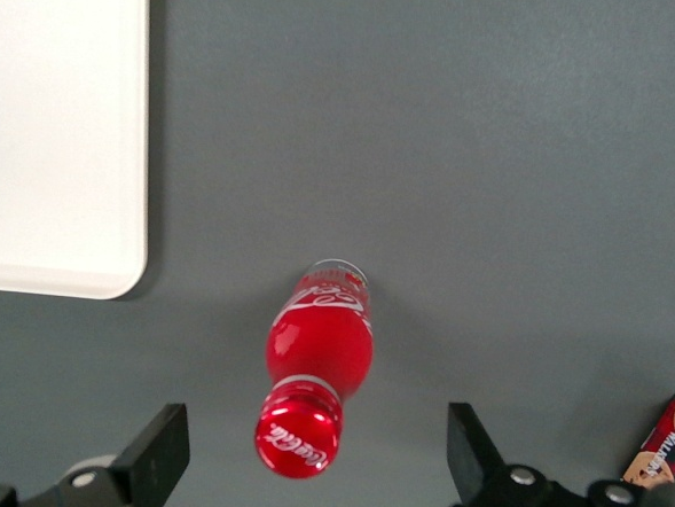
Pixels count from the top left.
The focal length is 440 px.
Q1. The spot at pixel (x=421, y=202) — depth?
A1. around 12.1 inches

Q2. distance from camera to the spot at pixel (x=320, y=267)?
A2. around 12.0 inches

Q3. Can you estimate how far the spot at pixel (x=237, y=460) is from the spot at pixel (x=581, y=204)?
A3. around 12.6 inches

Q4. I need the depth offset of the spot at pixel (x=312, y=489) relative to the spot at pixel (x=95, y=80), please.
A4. around 1.9 inches

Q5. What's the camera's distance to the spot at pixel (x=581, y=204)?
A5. around 12.0 inches

